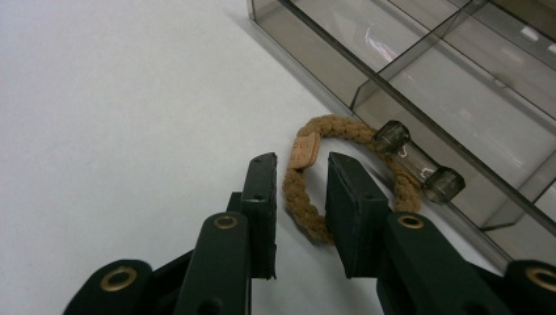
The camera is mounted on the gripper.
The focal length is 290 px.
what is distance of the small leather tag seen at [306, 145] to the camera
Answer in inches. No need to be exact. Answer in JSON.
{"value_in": 4}
